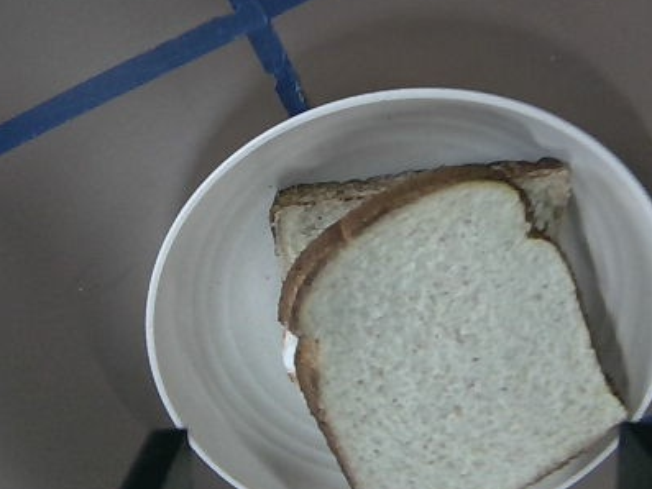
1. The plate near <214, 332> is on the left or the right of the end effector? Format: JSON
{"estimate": "left"}
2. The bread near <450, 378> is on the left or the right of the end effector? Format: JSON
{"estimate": "right"}
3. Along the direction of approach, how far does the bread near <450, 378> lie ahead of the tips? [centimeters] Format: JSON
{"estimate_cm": 11}
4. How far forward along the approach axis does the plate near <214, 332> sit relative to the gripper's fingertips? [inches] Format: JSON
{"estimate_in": 6}
